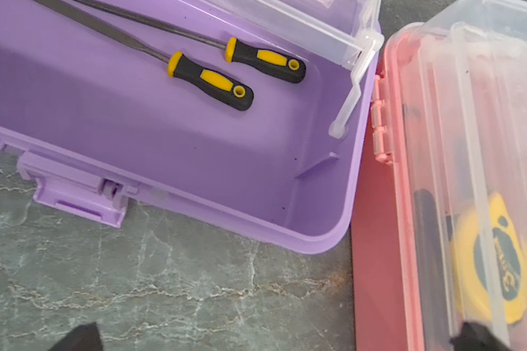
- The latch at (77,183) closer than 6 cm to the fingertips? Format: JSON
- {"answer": false}
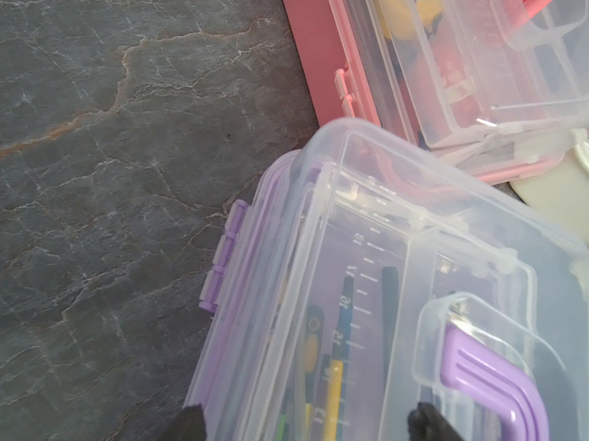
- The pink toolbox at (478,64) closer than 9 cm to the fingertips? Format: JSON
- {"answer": false}
